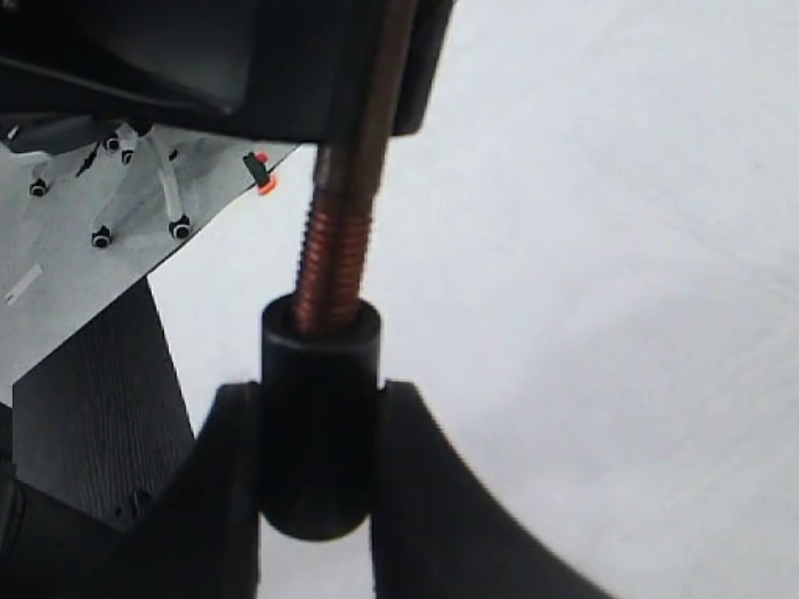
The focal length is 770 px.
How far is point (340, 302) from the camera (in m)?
0.102
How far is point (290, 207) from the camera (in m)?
0.604
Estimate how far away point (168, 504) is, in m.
0.083
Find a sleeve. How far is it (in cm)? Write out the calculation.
Pixel: (318, 412)
Edges: (261, 416), (377, 422)
Apparent size = √((377 − 261)² + (422 − 416)²) = 116 px
Real size ≈ 1.6 cm
Depth = focal length × real size / apparent size = 770 × 1.6 / 116 = 10.6 cm
